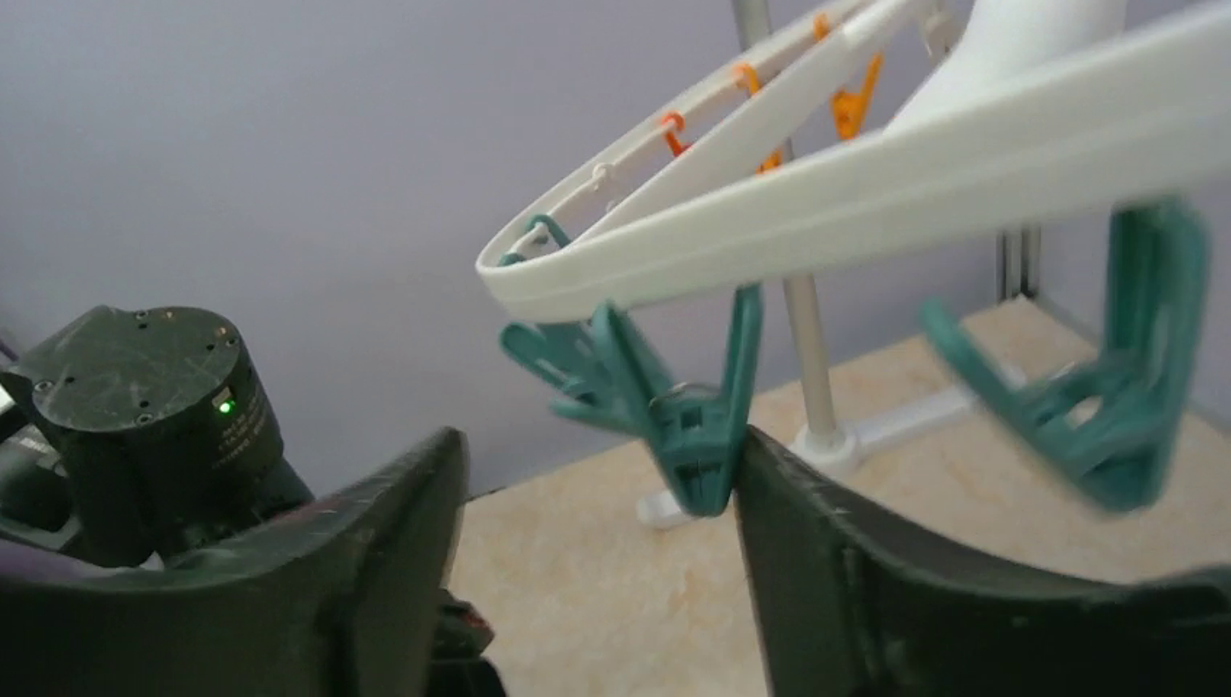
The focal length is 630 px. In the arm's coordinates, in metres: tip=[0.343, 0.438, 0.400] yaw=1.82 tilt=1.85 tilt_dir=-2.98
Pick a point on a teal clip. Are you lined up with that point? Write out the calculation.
Teal clip: pixel (690, 420)
Where the gripper would land if lowered straight down: below the image
Gap right in the image ≈ 0.024 m
Gap up in the image ≈ -0.012 m (measured parallel to the ground, though from here the point appears above the landing spot)
Image right, in the arm's axes = (cos(yaw), sin(yaw)) = (cos(1.82), sin(1.82)) = (-0.247, 0.969)
Image up, in the arm's axes = (-sin(yaw), cos(yaw)) = (-0.969, -0.247)
Move = gap right * image right + gap up * image up = 0.024 * (-0.247, 0.969) + (-0.012) * (-0.969, -0.247) = (0.006, 0.026) m
New position = tip + move = (0.343, 0.438) + (0.006, 0.026) = (0.349, 0.464) m
Distance to move = sqrt(0.006^2 + 0.026^2) = 0.027 m
Lined up (within 0.02 m)? 0.027 >= 0.02, so no
